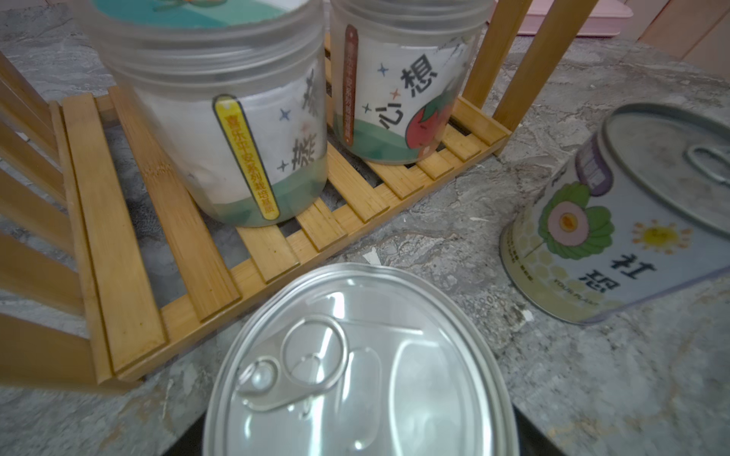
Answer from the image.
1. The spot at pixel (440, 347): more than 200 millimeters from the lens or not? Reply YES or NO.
NO
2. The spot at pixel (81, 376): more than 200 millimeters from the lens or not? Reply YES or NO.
NO
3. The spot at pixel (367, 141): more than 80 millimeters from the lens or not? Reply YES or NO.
YES
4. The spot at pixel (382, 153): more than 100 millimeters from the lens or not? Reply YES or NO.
YES
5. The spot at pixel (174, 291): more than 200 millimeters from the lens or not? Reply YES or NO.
NO
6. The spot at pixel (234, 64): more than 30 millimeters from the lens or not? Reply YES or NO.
YES
